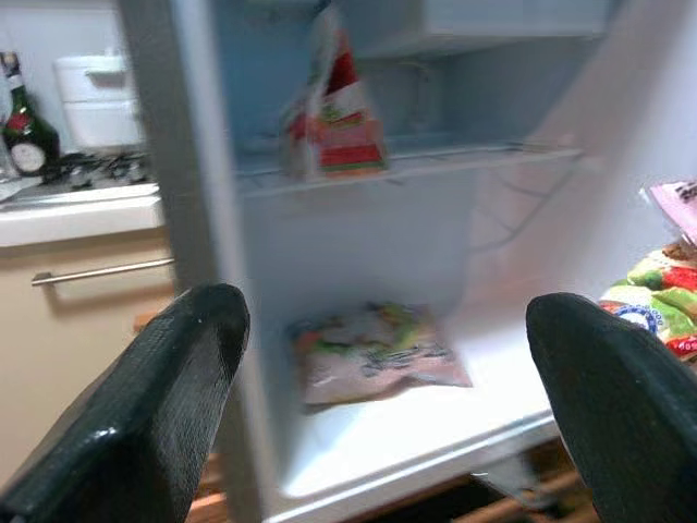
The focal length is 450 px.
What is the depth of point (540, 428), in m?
0.369
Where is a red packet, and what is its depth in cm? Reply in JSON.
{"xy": [332, 104], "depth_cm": 32.4}
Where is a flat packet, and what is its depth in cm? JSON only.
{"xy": [376, 349], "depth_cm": 41.3}
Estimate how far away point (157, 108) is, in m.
0.180
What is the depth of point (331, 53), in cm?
31.2
